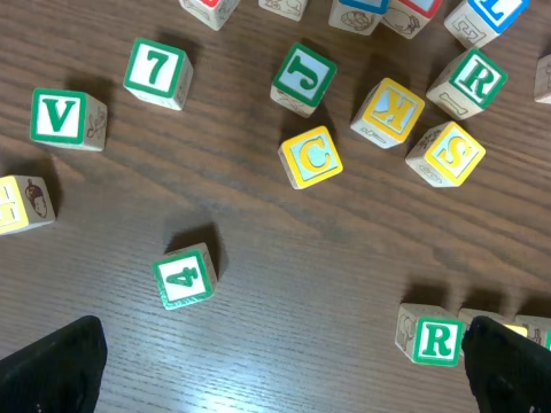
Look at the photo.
Camera distance of point (160, 397) in centimetres?
25.2
Compare the depth of point (139, 358) and point (25, 373); which is closer to the camera?
point (25, 373)
what is distance of point (109, 53) to the camera
Report lengths in centimetres.
24.3
Less than 10 centimeters from the camera: is that where point (218, 391) is? (Y/N)
N.
At what distance from the camera does point (278, 146) appear in centimetres?
25.1
